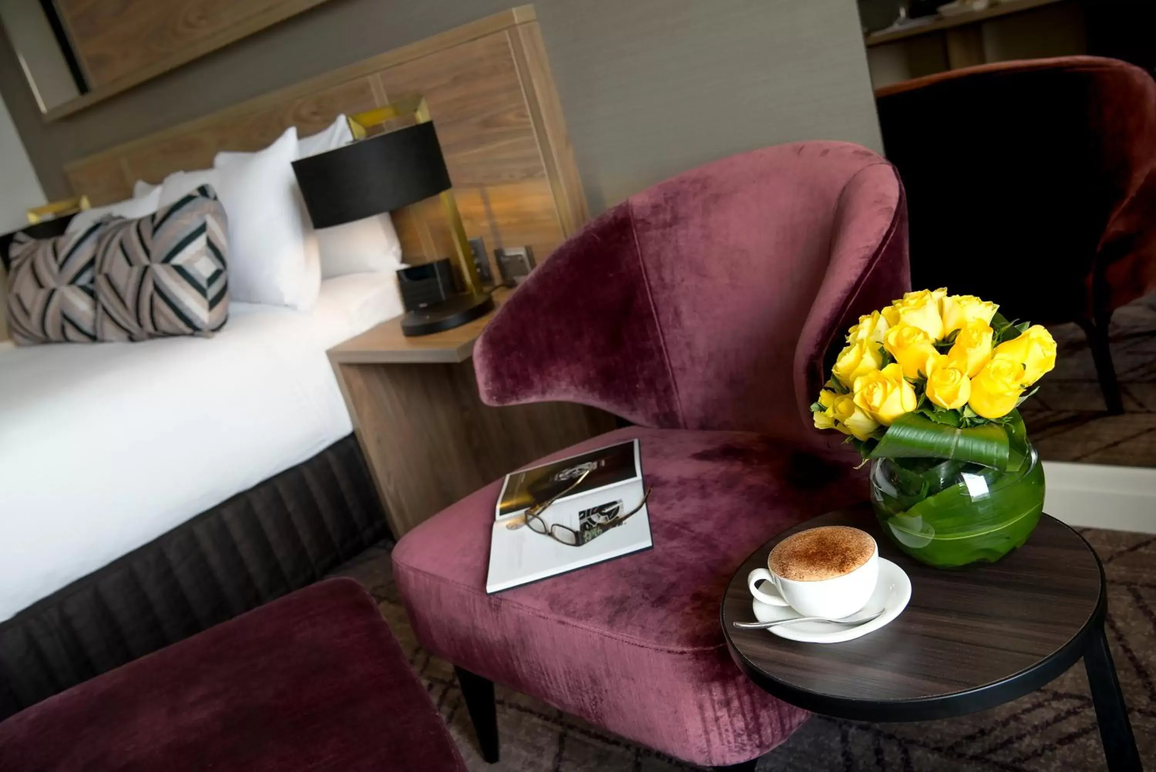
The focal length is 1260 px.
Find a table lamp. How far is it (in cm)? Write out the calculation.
Position in the image: (392, 190)
Endpoints: (350, 118), (471, 319)
Apparent span = √((471 − 350)² + (319 − 118)²) = 235 px
Real span ≈ 45.9 cm
Depth = focal length × real span ÷ apparent span = 1260 × 45.9 ÷ 235 = 246.1 cm
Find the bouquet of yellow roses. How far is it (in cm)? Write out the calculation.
Position in the image: (942, 424)
Endpoints: (914, 292), (972, 560)
Apparent span = √((972 − 914)² + (560 − 292)²) = 274 px
Real span ≈ 29.7 cm
Depth = focal length × real span ÷ apparent span = 1260 × 29.7 ÷ 274 = 136.6 cm
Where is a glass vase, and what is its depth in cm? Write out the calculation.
Position in the image: (956, 507)
Endpoints: (873, 505), (1042, 509)
Apparent span = √((1042 − 873)² + (509 − 505)²) = 169 px
Real span ≈ 18.4 cm
Depth = focal length × real span ÷ apparent span = 1260 × 18.4 ÷ 169 = 137.2 cm
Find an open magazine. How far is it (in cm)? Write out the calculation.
Position in the image: (569, 516)
Endpoints: (490, 559), (642, 475)
Apparent span = √((642 − 490)² + (559 − 475)²) = 174 px
Real span ≈ 25.2 cm
Depth = focal length × real span ÷ apparent span = 1260 × 25.2 ÷ 174 = 182.5 cm
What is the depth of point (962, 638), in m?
1.310
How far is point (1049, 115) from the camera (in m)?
1.993
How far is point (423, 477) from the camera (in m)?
2.845
